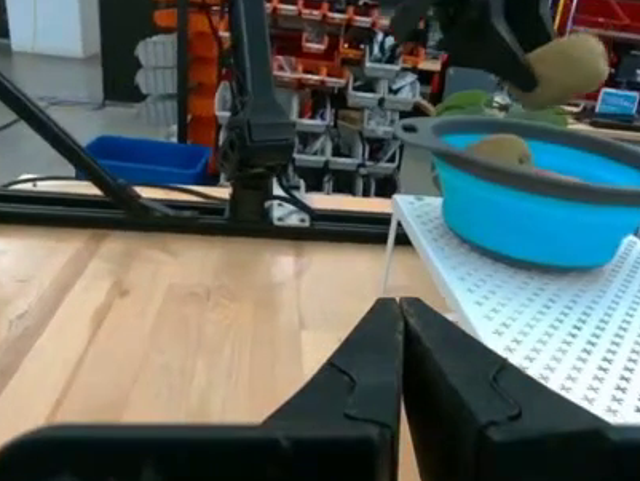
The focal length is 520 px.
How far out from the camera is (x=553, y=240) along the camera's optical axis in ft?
1.14

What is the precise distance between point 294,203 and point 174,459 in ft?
2.35

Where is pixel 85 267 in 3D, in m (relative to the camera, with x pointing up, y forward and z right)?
(-0.030, 0.594, -0.264)

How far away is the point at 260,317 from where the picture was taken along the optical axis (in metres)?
0.54

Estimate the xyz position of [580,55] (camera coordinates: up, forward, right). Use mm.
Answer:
(136, 366, 191)

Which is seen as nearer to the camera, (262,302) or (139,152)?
(262,302)

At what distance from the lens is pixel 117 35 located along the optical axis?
3808 millimetres

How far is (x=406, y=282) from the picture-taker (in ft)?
2.09

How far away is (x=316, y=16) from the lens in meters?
2.14

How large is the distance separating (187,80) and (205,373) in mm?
2357

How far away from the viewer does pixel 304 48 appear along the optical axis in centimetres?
224.0

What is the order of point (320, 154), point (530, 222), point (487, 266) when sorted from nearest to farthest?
point (530, 222) → point (487, 266) → point (320, 154)

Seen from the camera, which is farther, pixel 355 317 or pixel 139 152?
pixel 139 152

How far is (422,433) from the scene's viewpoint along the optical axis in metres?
0.08

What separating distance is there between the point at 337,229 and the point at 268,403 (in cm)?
33.6

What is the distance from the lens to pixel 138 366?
452mm

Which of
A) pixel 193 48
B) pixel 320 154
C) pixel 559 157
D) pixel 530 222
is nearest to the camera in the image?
pixel 530 222

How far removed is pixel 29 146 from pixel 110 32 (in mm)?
1119

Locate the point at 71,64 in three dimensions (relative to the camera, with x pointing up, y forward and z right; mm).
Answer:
(1633, 4855, -2308)

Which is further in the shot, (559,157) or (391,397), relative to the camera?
(559,157)

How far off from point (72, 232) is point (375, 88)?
71.09 inches

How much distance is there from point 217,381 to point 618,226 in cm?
33.4

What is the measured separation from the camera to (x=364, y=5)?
7.121 feet
